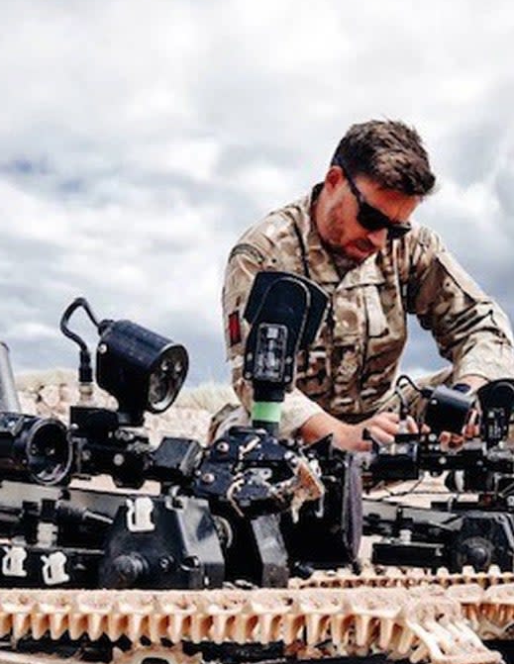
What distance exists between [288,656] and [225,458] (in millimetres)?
788

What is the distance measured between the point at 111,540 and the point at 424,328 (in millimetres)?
4513

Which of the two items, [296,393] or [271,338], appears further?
[296,393]

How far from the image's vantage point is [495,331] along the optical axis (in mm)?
6514

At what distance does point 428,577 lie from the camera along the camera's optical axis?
11.5ft

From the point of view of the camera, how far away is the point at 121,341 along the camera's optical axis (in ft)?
10.1

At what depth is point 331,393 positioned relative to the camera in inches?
258

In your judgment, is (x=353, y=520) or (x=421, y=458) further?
(x=421, y=458)

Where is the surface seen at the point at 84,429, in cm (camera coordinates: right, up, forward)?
(-64, -37, 325)

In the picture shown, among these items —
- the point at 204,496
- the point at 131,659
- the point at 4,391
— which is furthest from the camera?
the point at 4,391

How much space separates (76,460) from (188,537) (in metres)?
0.57

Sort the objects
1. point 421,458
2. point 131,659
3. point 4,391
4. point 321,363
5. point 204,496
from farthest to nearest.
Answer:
point 321,363 → point 421,458 → point 4,391 → point 204,496 → point 131,659

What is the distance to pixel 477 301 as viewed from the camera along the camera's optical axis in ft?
21.8

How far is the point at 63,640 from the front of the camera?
3132 mm

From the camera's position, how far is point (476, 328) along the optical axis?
6527 mm

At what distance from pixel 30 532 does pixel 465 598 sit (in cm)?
162

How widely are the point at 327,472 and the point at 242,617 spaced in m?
1.19

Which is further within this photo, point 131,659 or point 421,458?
point 421,458

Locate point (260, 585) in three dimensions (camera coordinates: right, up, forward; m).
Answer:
(0.02, -0.94, 3.18)

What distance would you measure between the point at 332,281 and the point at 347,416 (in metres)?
1.08

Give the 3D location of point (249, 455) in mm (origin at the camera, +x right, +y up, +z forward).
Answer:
(-28, -439, 3091)

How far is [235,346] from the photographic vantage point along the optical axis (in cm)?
553

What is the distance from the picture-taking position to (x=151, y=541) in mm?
2840
